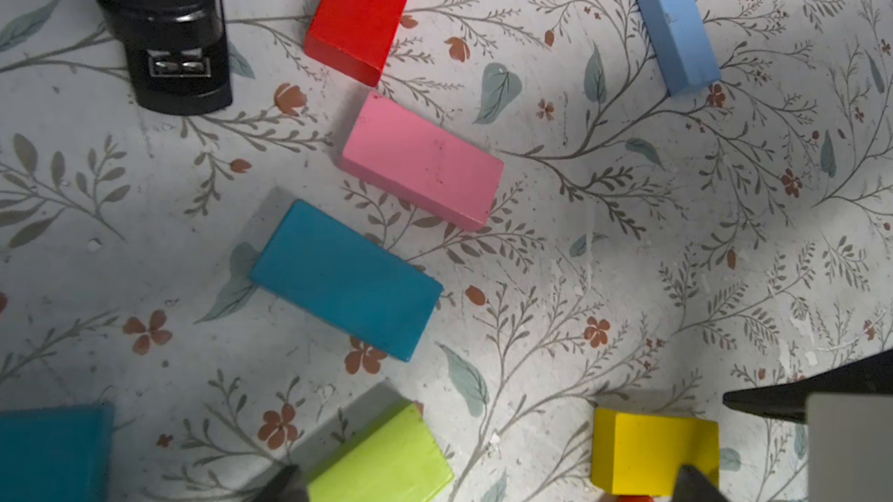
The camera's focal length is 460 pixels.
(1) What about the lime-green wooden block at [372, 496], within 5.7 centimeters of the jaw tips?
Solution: no
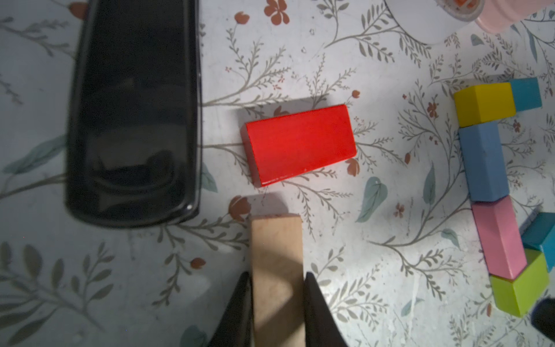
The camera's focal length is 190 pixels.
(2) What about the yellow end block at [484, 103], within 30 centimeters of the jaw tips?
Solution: yes
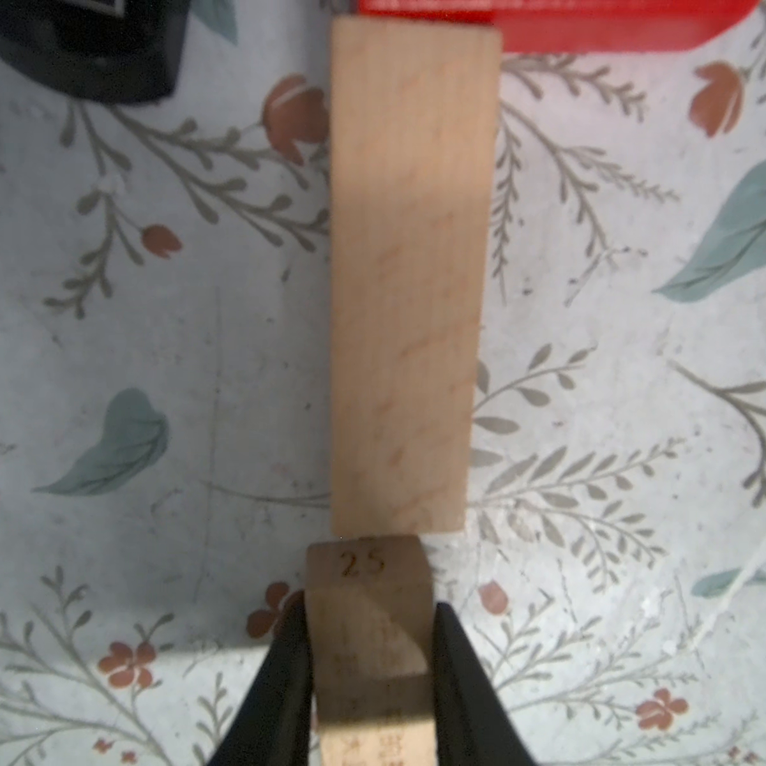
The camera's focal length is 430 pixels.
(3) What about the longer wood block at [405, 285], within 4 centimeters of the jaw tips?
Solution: no
